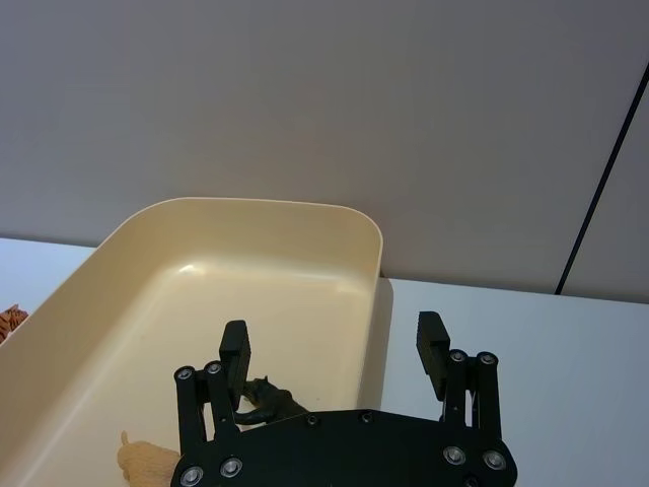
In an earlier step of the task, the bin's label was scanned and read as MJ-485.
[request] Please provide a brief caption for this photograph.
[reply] Robot gripper above a cream bin
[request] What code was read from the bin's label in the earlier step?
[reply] MJ-485
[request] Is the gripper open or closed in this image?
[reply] Open
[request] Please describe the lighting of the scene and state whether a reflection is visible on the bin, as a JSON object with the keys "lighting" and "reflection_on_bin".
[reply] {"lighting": "dim indoor", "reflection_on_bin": true}
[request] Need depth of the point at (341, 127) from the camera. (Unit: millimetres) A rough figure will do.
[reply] 300 millimeters.
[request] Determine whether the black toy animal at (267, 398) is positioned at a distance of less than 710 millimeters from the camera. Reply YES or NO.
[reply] YES.
